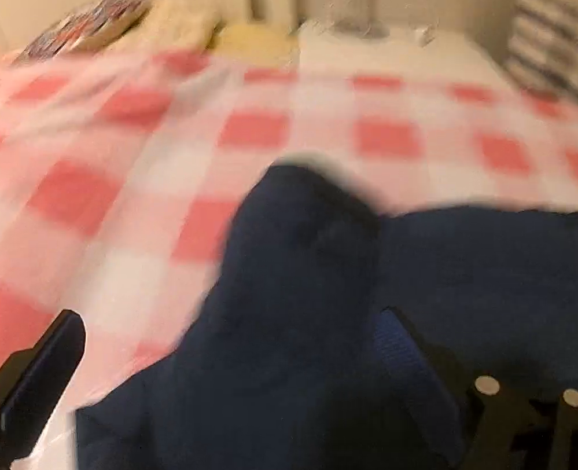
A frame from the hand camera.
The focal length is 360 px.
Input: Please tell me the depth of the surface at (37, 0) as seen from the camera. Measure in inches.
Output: 29.1 in
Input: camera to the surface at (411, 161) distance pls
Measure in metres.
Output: 0.263 m
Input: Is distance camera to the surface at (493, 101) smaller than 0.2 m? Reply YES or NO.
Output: NO
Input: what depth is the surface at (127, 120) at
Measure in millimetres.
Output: 263 mm
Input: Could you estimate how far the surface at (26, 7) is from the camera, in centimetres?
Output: 74.9 cm
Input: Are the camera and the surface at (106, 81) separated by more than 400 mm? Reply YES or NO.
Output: NO
